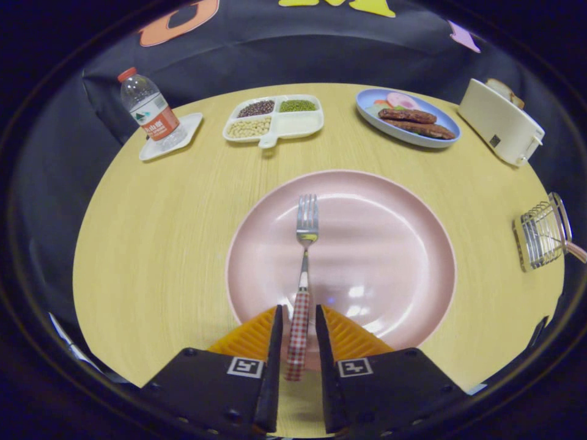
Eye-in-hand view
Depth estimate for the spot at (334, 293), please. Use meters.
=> 0.160 m, roughly.
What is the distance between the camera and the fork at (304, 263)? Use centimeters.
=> Estimated at 17.4 cm.
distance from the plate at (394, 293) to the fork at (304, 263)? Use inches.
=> Around 3.6 in, point to point.
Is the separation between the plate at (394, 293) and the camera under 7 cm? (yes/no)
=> no
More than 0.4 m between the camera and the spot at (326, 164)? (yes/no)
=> no
